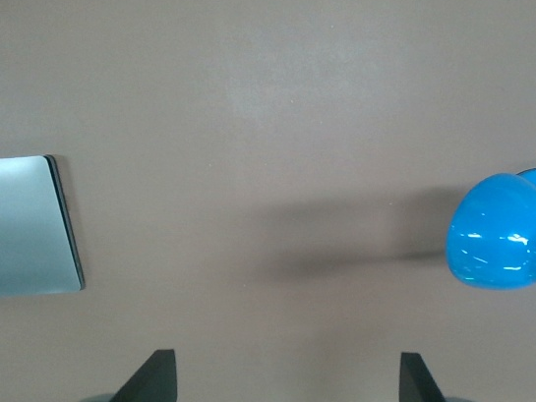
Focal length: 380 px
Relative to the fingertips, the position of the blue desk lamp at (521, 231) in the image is higher.
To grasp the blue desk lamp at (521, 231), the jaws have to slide right.
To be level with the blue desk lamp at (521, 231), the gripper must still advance 15.2 cm.
